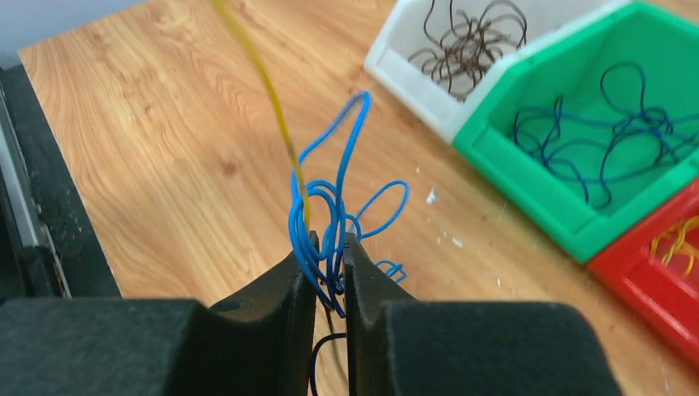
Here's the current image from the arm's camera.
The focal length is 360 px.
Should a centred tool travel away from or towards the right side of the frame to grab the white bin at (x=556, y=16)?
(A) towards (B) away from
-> A
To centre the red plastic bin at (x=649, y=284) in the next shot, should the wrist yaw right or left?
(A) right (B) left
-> A
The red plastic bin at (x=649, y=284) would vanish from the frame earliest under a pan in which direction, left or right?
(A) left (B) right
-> A
